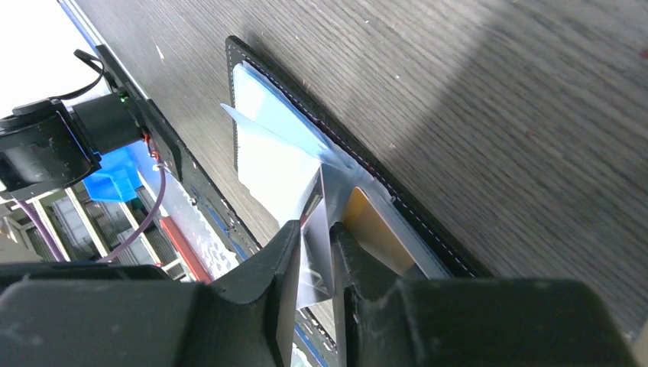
[request] L/R offset to the grey card at (x=320, y=243) from the tips?
[reply] right 0.3 cm
[request] What side-to-side motion aligns the claw with the open card holder at (x=370, y=167)?
[reply] right 2.1 cm
